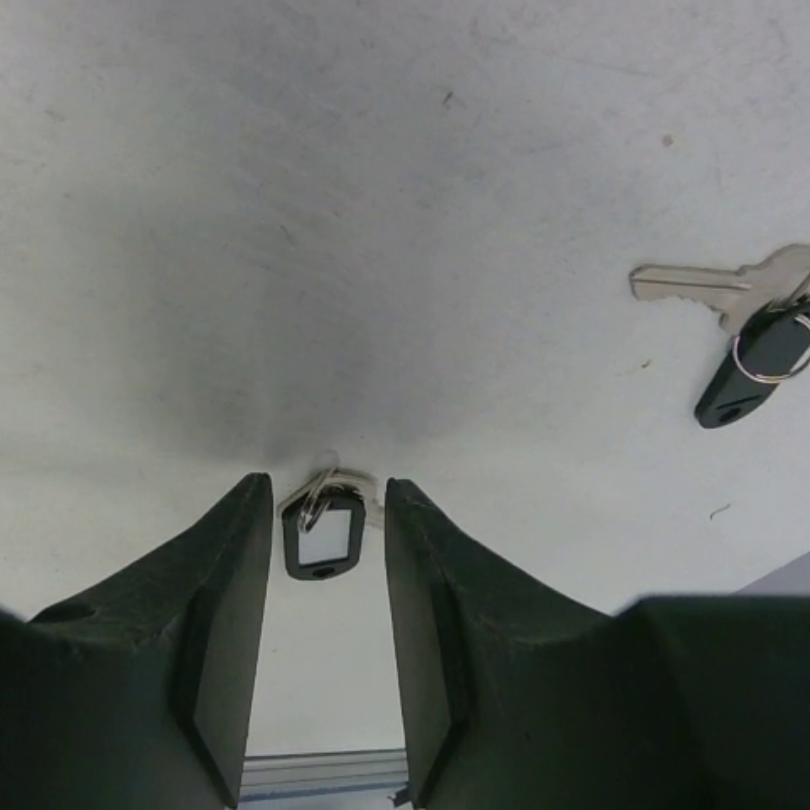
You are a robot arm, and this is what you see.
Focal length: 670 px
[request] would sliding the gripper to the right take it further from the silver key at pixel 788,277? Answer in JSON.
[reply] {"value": false}
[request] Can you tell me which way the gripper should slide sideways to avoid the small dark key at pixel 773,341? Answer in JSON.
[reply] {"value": "left"}
